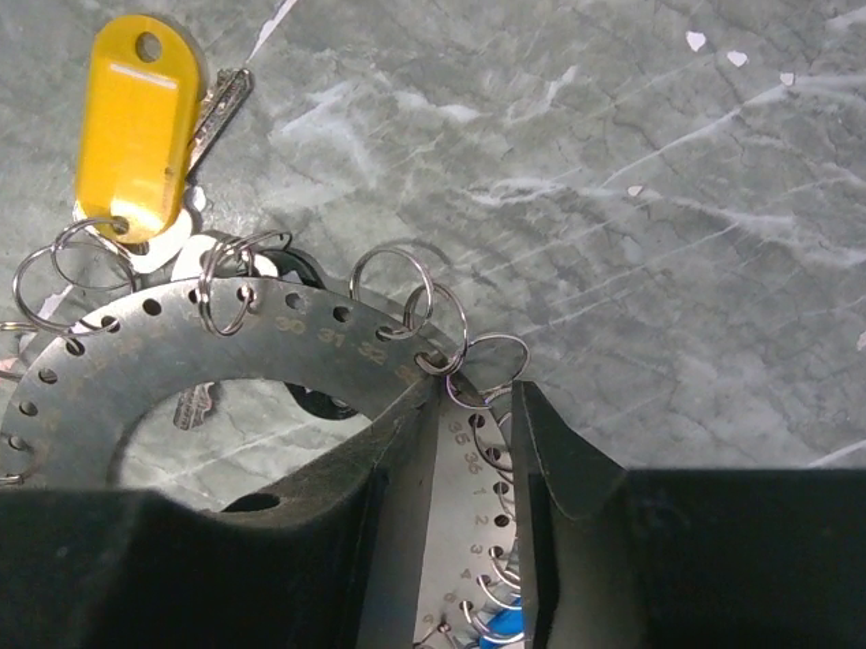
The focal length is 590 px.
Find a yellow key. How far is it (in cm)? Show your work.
Position in the image: (144, 94)
Edge pixels: (84, 123), (190, 136)
Size in pixels = √((190 − 84)² + (136 − 123)²) = 107 px
Physical size ≈ 2.2 cm
Distance from the camera = focal length × physical size / size in pixels = 590 × 2.2 / 107 = 12.1 cm
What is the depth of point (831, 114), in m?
0.141
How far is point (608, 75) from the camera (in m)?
0.135
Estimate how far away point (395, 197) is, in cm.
14.1
